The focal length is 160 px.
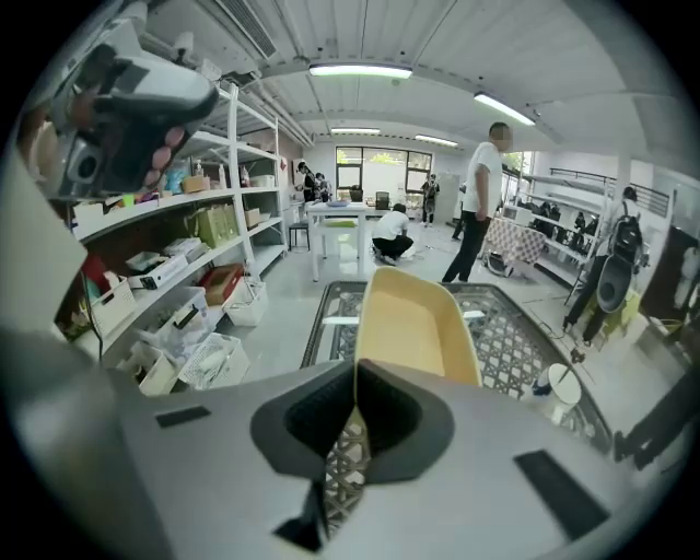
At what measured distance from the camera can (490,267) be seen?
6.912ft

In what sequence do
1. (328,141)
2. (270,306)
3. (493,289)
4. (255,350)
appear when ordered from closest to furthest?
(493,289) → (255,350) → (270,306) → (328,141)

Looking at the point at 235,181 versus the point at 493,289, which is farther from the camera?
the point at 235,181

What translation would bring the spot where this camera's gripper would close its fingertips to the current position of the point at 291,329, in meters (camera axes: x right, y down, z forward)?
(-0.491, 0.351, 1.092)

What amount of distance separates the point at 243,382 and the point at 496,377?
1.160 metres

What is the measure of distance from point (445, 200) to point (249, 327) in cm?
684.8

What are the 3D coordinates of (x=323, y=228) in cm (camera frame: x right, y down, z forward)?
(-33.5, -51.1, 163.8)

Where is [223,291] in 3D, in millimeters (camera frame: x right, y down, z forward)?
(-1041, 109, 1095)

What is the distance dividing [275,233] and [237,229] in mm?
1115

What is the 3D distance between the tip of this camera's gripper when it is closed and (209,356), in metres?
1.161

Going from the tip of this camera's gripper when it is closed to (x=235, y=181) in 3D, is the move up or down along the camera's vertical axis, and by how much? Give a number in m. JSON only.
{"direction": "up", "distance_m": 0.897}

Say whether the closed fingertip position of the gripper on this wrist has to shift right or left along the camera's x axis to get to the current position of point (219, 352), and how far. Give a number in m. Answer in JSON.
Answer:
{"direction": "left", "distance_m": 0.842}

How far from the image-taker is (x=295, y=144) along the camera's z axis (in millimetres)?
3971

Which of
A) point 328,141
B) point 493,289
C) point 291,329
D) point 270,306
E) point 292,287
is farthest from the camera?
point 328,141

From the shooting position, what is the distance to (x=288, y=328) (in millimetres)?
1208

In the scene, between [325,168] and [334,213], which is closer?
[334,213]

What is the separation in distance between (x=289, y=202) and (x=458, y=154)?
20.479ft

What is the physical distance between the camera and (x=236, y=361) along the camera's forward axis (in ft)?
2.455

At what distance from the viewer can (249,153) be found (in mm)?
1323

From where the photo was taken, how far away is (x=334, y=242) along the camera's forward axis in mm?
3097

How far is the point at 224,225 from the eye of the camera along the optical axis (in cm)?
110.5

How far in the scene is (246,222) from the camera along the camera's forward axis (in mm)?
1407

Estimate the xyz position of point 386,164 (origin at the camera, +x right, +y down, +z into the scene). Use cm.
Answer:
(106.0, -389.8, 498.5)

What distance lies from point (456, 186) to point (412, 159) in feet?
6.380

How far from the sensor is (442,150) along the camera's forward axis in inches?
183.20

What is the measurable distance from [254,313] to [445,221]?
679.5 cm

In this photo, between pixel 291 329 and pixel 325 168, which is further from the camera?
pixel 325 168
